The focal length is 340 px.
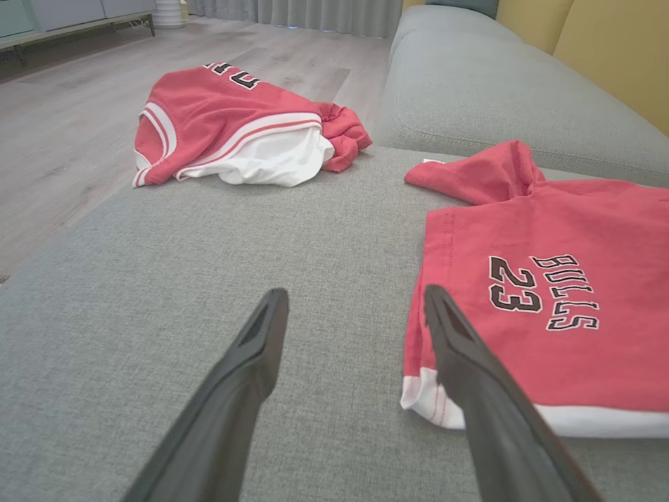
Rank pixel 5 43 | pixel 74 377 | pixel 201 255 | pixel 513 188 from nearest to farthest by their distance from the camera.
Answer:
pixel 74 377 → pixel 201 255 → pixel 513 188 → pixel 5 43

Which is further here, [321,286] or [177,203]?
[177,203]

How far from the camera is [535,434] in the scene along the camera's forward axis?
5.7 cm

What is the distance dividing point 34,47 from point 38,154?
1558 mm

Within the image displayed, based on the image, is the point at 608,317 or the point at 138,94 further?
the point at 138,94

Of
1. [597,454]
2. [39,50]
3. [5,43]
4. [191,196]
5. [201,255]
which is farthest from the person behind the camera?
[39,50]

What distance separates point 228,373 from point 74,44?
3.023 m

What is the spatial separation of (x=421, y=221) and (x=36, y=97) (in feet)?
6.301

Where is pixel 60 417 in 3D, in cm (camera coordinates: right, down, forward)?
(-12.4, 7.5, 15.3)

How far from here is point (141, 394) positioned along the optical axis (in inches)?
6.35

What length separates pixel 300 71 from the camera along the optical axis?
206.3cm

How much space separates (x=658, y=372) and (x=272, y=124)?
32.9 centimetres

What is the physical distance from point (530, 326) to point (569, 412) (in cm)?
4.8

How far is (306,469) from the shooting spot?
0.453ft

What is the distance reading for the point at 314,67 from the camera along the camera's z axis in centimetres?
216.9

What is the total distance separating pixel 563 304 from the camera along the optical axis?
7.29 inches

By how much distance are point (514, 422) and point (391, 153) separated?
0.358 metres

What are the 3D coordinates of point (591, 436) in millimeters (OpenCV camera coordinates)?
(118, 86, 144)

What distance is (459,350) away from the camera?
0.077 metres

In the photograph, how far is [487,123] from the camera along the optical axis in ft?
1.800

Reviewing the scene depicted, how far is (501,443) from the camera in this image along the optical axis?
59mm

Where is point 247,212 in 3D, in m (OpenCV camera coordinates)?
(-0.067, -0.029, 0.272)

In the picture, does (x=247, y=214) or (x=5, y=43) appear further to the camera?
(x=5, y=43)
